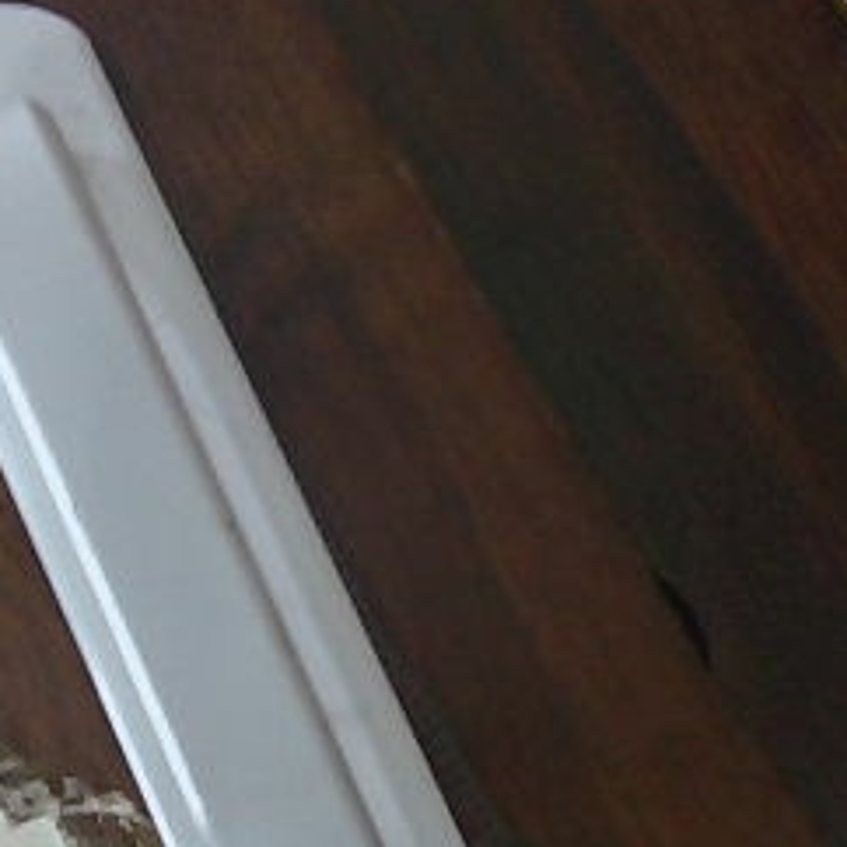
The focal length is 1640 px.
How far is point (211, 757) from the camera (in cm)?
15.5
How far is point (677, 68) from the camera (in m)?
0.290
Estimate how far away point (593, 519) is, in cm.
18.8
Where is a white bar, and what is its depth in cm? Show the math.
Pixel: (253, 705)
Edges: (120, 740), (361, 635)
Apparent size = √((361 - 120)² + (740 - 635)²) = 263 px
Real size ≈ 2.5 cm
Distance from the camera = focal length · real size / apparent size = 1640 · 2.5 / 263 = 15.6 cm
